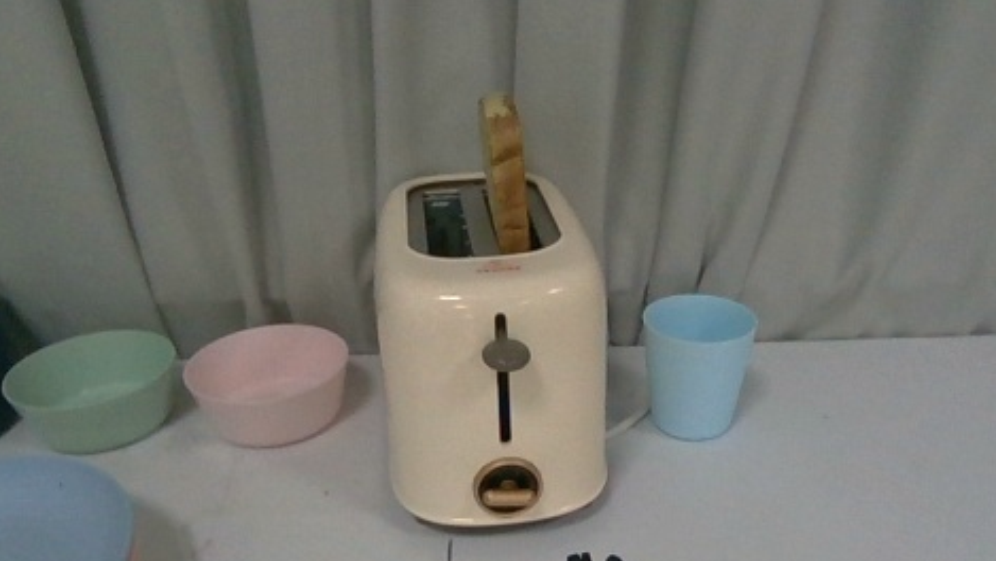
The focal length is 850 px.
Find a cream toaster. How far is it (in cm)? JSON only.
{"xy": [493, 341], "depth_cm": 43.4}
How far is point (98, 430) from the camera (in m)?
0.59
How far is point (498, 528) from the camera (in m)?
0.52
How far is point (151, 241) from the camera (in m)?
0.65
